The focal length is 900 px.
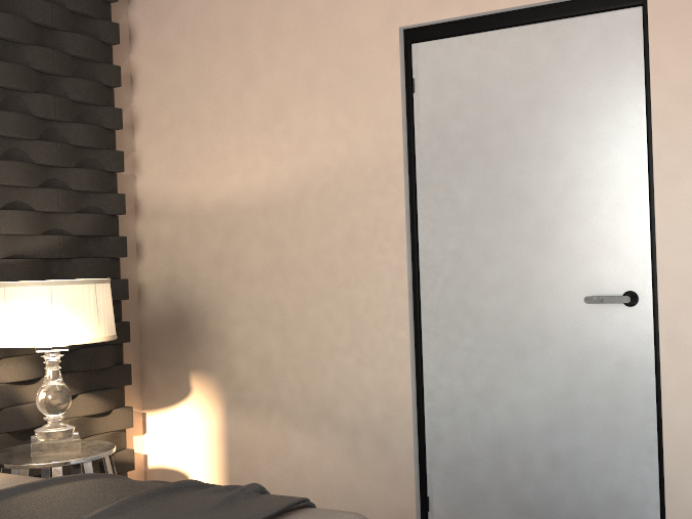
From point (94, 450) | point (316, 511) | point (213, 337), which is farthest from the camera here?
point (213, 337)

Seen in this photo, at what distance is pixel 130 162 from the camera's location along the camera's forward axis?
14.5ft

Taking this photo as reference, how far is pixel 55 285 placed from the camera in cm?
317

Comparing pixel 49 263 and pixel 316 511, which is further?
pixel 49 263

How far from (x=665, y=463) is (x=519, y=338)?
706 millimetres

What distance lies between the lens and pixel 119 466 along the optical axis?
4.19 metres

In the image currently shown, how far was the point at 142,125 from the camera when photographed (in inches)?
174

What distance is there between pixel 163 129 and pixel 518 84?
1.77 meters

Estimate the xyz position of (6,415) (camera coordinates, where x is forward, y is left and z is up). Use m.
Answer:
(3.66, 1.36, -0.62)

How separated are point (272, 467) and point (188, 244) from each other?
1.11 meters

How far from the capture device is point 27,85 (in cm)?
379

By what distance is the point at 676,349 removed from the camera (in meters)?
3.15

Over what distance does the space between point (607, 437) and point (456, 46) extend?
1.64 metres

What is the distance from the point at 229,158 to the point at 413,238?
0.99 metres

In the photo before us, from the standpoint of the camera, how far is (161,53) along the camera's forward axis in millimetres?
4351

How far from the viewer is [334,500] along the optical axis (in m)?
3.88

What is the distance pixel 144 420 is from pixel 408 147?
1.90 metres

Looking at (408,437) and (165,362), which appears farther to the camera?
(165,362)

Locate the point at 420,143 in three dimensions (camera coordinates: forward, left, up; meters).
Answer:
(3.71, -0.31, 0.48)

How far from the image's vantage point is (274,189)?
13.2ft

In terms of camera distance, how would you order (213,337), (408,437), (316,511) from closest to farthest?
(316,511) < (408,437) < (213,337)

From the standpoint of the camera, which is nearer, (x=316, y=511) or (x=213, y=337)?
(x=316, y=511)

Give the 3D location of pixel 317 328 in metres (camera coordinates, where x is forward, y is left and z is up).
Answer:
(3.91, 0.12, -0.30)
